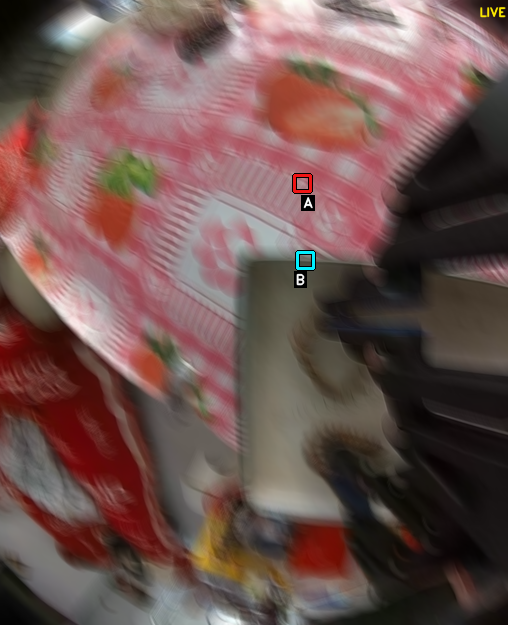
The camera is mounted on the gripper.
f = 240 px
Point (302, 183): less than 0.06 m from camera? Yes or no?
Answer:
No.
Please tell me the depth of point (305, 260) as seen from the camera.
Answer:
Around 0.131 m.
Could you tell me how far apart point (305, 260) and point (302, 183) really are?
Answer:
Around 0.049 m.
